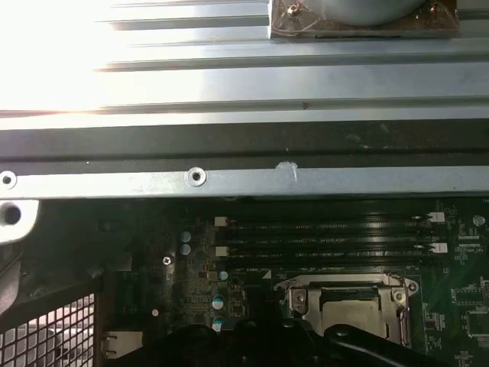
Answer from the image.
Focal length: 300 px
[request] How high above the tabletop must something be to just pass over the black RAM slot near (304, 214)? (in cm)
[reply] Its top is 2.9 centimeters up.
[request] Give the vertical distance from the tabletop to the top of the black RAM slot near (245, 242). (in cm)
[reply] It reaches 3.0 centimeters.
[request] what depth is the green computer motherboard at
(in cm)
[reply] I'd estimate 21.6 centimeters.
